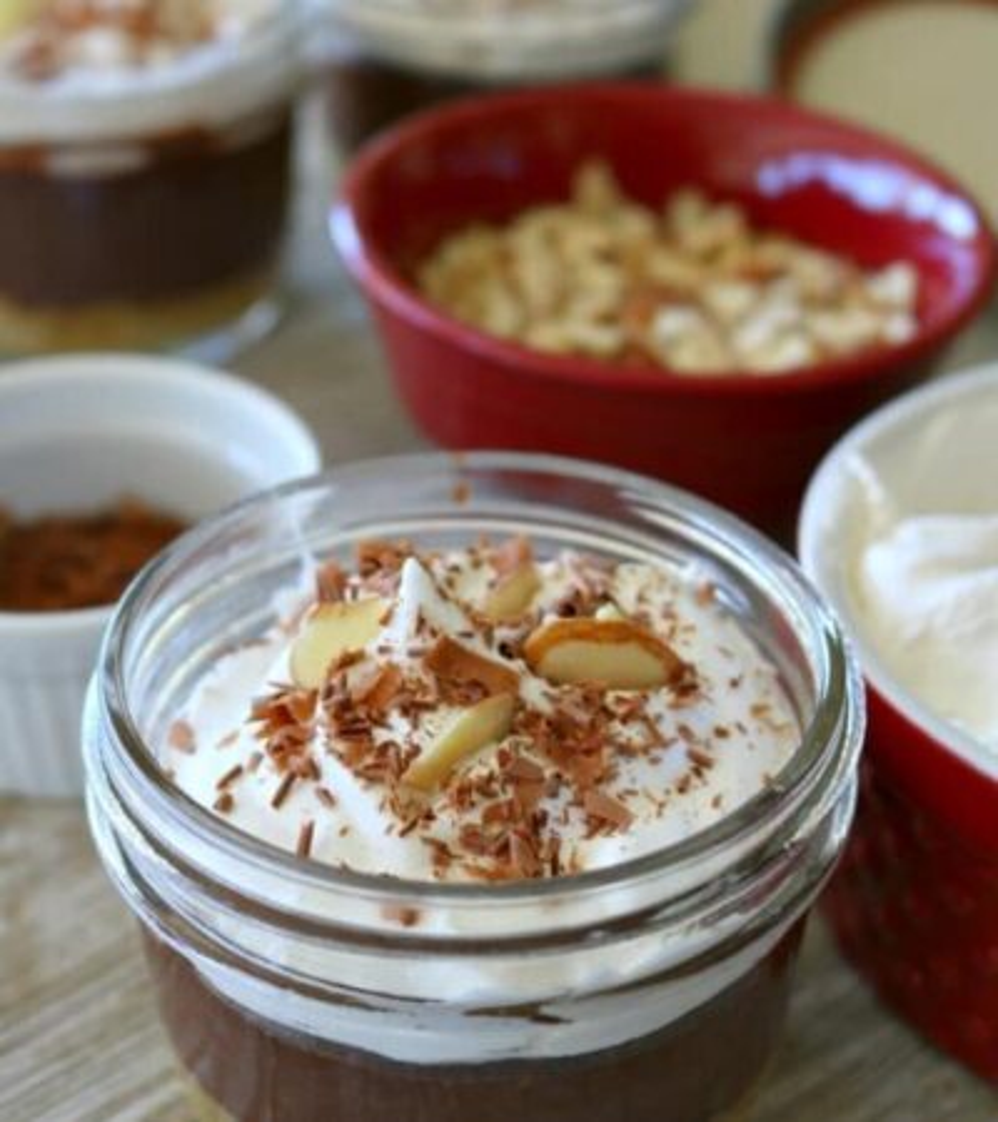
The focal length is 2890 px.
Input: how long is the whipped cream topping at 485,714
Output: 6.1 cm
Input: What's the span of the mason jar rim at 507,893 along its longest direction?
Output: 7.3 cm
Input: Whats the length of the sliced almond at 602,654
Output: 1.6 cm
